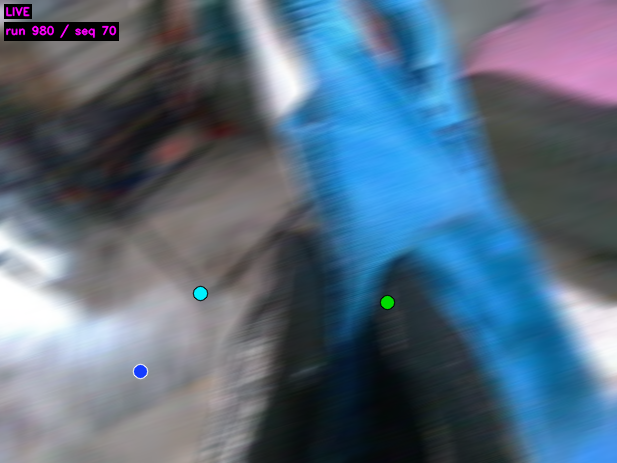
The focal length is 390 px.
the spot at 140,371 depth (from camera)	1061 mm
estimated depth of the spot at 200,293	1128 mm
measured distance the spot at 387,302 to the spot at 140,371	1165 mm
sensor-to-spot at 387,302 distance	65 mm
